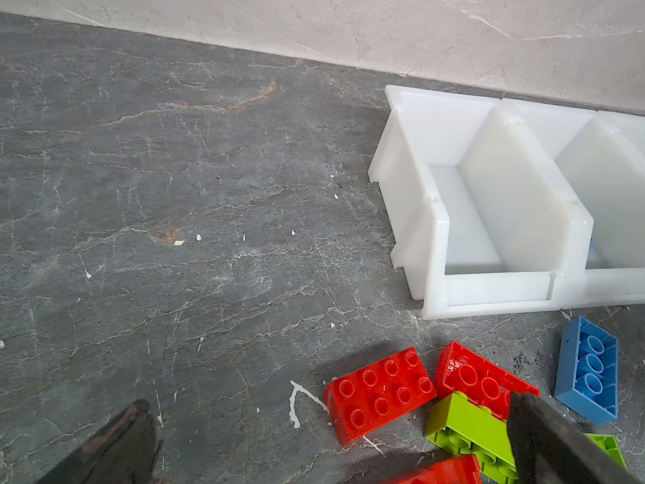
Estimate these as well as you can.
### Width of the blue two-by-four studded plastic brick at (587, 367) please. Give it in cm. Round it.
4cm.

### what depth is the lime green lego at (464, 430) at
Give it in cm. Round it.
20cm.

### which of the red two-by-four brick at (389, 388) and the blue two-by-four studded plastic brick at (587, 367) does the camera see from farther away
The blue two-by-four studded plastic brick.

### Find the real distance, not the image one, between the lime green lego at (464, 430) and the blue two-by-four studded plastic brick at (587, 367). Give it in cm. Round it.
12cm.

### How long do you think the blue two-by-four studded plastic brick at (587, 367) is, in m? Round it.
0.07m.

